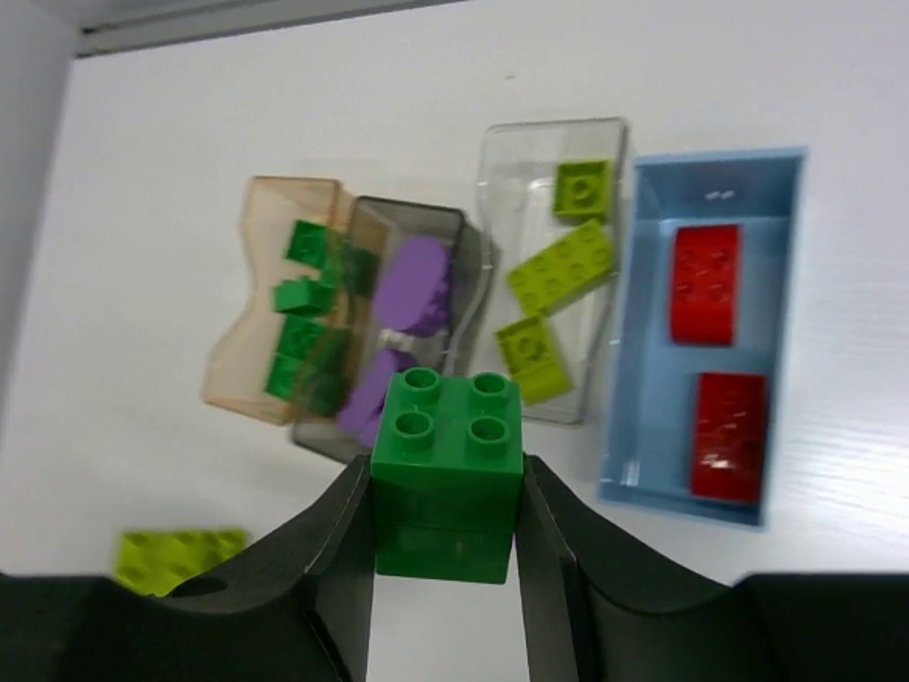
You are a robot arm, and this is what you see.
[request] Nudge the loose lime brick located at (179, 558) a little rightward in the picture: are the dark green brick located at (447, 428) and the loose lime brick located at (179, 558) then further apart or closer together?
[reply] closer together
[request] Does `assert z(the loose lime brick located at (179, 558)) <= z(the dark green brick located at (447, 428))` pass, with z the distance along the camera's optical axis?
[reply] no
